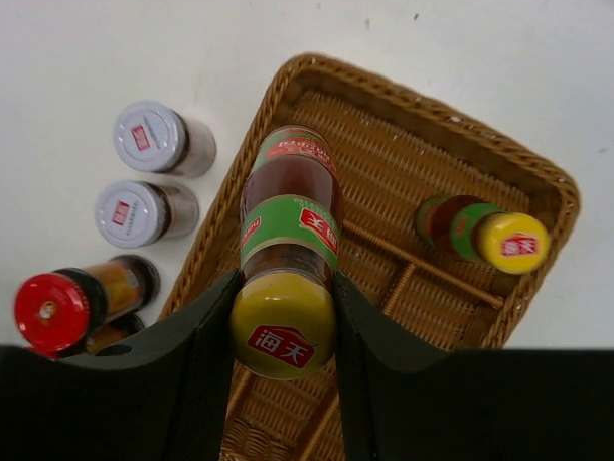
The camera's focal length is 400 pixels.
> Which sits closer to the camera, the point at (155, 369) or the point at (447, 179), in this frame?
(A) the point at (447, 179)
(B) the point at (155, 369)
(B) the point at (155, 369)
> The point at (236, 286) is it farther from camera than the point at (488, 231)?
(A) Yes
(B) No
(B) No
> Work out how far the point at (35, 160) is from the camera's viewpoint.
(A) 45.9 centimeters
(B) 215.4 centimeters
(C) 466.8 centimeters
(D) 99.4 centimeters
(A) 45.9 centimeters
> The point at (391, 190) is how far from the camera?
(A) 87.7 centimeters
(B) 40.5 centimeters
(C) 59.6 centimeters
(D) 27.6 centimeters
(B) 40.5 centimeters
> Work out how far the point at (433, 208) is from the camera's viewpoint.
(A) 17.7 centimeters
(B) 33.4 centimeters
(B) 33.4 centimeters
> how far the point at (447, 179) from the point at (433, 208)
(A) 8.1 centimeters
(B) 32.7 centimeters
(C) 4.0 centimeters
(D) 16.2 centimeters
(A) 8.1 centimeters
